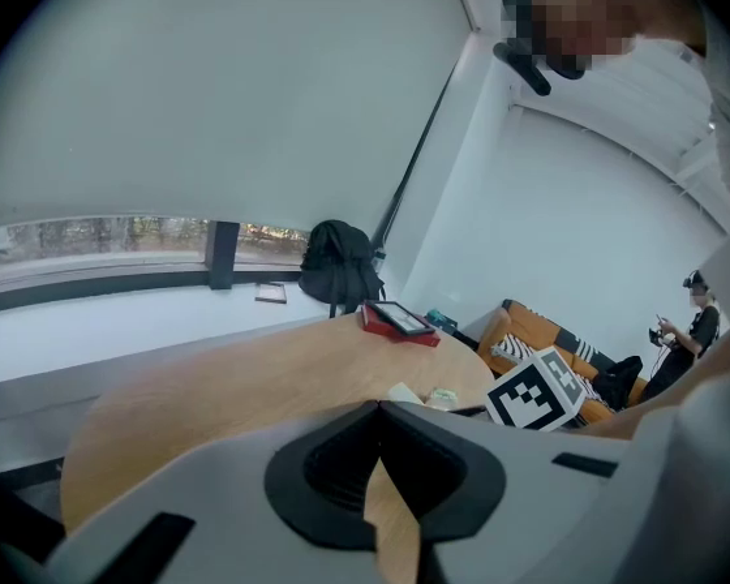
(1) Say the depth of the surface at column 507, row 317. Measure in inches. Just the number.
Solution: 48.2
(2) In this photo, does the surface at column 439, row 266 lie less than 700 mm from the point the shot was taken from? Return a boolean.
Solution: false
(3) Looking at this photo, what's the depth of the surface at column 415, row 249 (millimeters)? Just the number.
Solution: 1140
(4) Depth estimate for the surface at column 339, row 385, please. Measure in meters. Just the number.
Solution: 0.328
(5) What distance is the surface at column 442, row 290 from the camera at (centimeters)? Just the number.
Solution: 198.9
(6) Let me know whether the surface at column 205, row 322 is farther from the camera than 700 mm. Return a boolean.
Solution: false
